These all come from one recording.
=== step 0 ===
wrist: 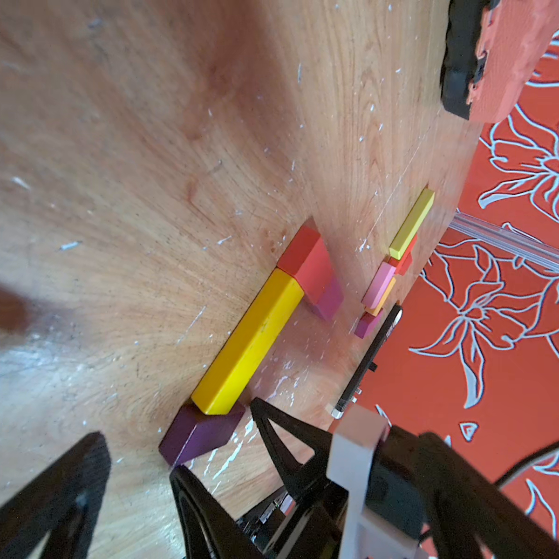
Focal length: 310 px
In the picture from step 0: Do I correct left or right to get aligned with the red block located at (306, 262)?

Right

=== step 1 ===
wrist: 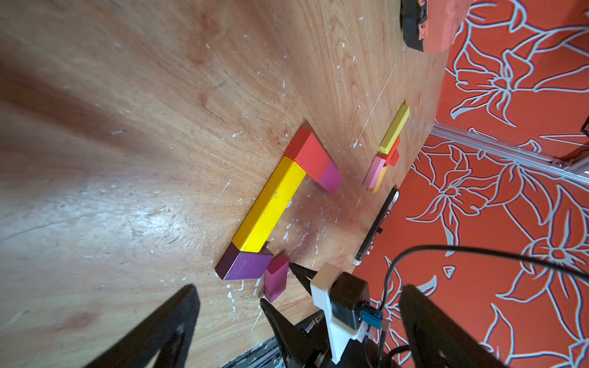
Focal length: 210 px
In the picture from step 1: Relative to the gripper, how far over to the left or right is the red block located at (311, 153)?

Right by 0.5 in

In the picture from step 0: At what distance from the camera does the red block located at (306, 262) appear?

7.5 in

